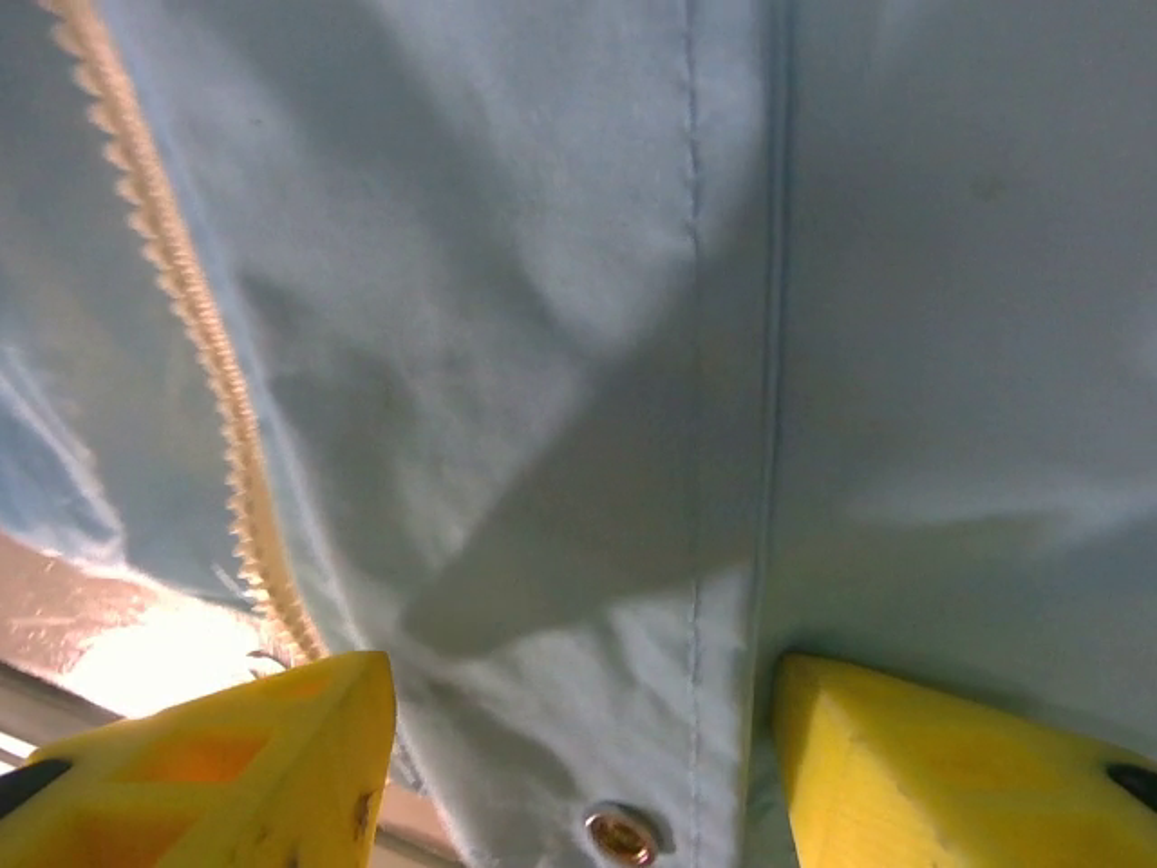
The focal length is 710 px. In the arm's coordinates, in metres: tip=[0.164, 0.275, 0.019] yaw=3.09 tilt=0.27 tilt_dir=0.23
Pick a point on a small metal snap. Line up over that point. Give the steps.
Small metal snap: at (620, 834)
Spot straight below the gripper: (585, 687)
Error right in the picture ≈ 0.006 m
Error up in the picture ≈ -0.027 m
Picture right, in the arm's axes = (cos(yaw), sin(yaw)) = (cos(3.09), sin(3.09)) = (-0.999, 0.052)
Picture up, in the arm's axes = (-sin(yaw), cos(yaw)) = (-0.052, -0.999)
Move = error right * picture right + error up * picture up = 0.006 * (-0.999, 0.052) + (-0.027) * (-0.052, -0.999) = (-0.005, 0.027) m
Goal = tip + move = (0.164, 0.275) + (-0.005, 0.027) = (0.159, 0.302) m
Length of the move = sqrt((-0.005)^2 + 0.027^2) = 0.027 m
Lined up to begin with (within 0.02 m)? 0.027 >= 0.02, so no
